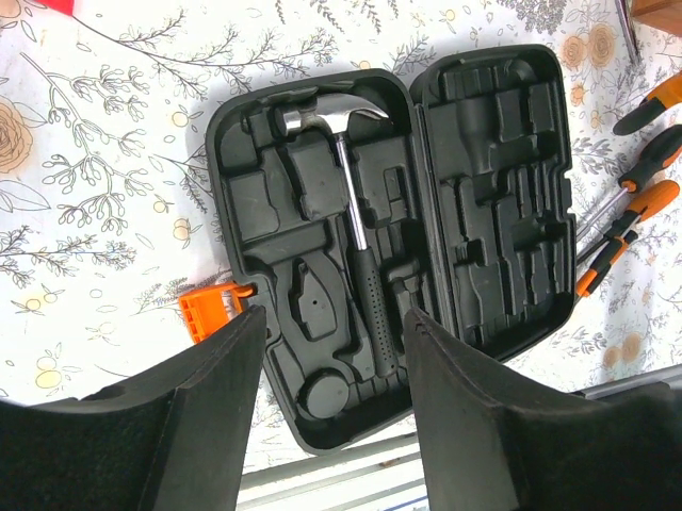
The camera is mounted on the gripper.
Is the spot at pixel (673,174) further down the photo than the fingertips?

no

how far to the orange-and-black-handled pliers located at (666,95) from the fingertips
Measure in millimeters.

381 mm

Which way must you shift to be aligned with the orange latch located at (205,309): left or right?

left

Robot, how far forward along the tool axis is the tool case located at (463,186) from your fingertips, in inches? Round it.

7 in

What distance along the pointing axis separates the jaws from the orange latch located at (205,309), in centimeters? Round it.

7 cm

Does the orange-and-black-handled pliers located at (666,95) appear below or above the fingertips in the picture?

above

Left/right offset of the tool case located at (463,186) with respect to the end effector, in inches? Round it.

right: 4 in

